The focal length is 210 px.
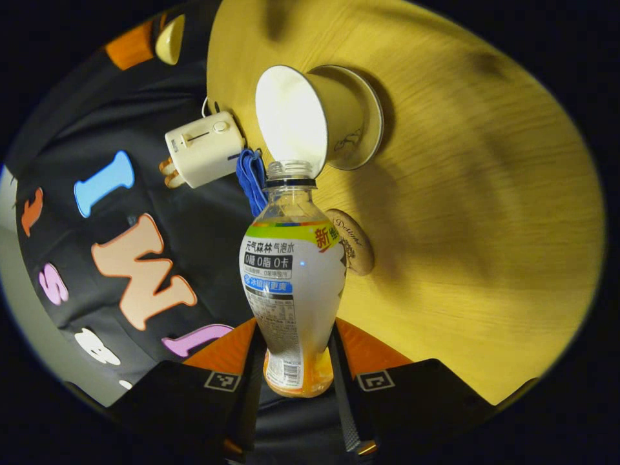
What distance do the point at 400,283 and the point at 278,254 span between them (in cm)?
15.5

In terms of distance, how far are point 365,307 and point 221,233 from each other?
539 millimetres

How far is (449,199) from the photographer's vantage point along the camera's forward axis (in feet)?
0.333

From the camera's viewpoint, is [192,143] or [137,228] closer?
[192,143]

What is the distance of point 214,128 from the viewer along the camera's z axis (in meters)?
0.338

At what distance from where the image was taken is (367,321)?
315 millimetres

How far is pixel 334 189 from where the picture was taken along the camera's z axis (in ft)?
0.680

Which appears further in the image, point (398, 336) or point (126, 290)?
point (126, 290)

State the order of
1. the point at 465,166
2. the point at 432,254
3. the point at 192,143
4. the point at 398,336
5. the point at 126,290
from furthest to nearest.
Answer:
the point at 126,290, the point at 192,143, the point at 398,336, the point at 432,254, the point at 465,166

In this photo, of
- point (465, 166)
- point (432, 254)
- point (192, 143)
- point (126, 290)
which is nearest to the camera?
point (465, 166)

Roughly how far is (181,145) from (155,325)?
2.268 ft

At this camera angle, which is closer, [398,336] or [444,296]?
[444,296]

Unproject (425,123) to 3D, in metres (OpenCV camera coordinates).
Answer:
(0.065, -0.069, 0.087)

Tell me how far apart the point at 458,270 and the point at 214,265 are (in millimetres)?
670

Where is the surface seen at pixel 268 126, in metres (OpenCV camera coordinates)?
(-0.028, -0.087, 0.129)

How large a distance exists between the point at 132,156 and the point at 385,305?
866 millimetres

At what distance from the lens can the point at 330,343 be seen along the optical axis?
0.106 m

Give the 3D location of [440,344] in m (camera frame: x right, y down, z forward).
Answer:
(0.147, 0.138, 0.162)

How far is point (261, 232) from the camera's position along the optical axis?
0.089 metres

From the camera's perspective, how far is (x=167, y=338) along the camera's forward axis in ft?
1.735

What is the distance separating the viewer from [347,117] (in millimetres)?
89

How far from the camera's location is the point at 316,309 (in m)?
0.088

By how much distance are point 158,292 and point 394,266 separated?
2.382 feet
